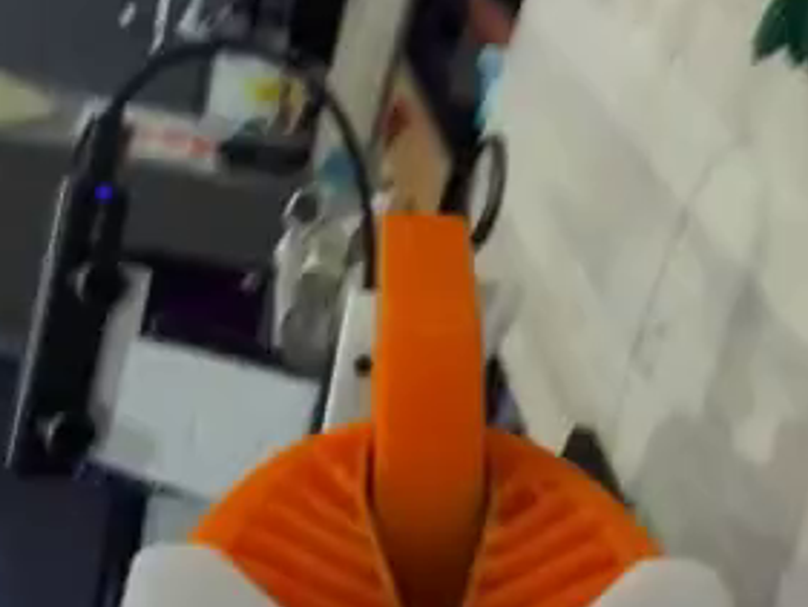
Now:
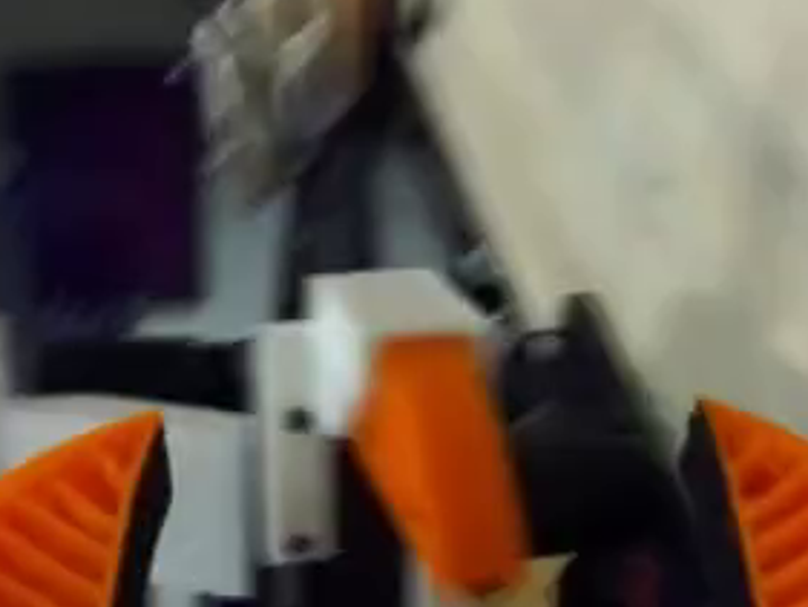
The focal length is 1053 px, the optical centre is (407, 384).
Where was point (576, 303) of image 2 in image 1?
[579, 434]
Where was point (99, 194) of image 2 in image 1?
hidden
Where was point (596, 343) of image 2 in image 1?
[594, 466]
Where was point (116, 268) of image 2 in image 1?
hidden
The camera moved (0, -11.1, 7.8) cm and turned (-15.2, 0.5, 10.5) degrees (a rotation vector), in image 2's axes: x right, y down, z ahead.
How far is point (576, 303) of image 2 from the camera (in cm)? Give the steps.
In image 1: (579, 434)
Lens distortion: small
Without the rotation = (579, 434) rotated by (15.2, -0.5, -10.5) degrees = (554, 120)
Parallax in y = 120 - 303 = -183 px
Pixels from centre = 120 - 384 = -264 px
Depth = (focal length × move down - pixels from centre × move ahead) / parallax = (1053 × (-11.1) - (-264) × 7.8) / (-183) = (-11688.3 - (-2059.2)) / (-183) = -9629.1 / (-183) = 52.6 cm
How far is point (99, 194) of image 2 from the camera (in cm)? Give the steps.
In image 1: hidden, so can't triangulate
Depth ≈ 179.2 cm
